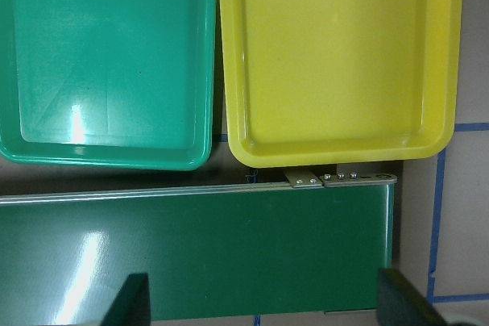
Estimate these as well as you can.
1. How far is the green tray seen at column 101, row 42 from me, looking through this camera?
434 millimeters, roughly.
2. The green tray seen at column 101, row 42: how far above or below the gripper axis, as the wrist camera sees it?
144 millimeters up relative to the gripper axis.
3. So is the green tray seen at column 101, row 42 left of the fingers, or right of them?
Left, judging by the image.
